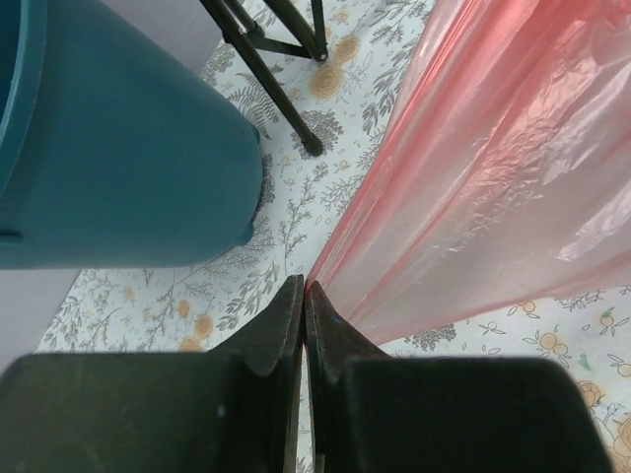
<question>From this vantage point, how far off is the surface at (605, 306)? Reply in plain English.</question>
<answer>The surface at (605, 306) has a depth from the camera of 292 mm.</answer>
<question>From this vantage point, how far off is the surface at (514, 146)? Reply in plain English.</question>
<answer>The surface at (514, 146) has a depth from the camera of 331 mm.</answer>
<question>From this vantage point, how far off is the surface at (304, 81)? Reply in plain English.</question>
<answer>The surface at (304, 81) has a depth from the camera of 442 mm.</answer>
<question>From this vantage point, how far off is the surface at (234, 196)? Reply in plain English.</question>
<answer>The surface at (234, 196) has a depth from the camera of 386 mm.</answer>
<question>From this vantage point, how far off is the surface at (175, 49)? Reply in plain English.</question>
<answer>The surface at (175, 49) has a depth from the camera of 493 mm.</answer>
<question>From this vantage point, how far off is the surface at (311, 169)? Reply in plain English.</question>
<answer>The surface at (311, 169) has a depth from the camera of 424 mm.</answer>
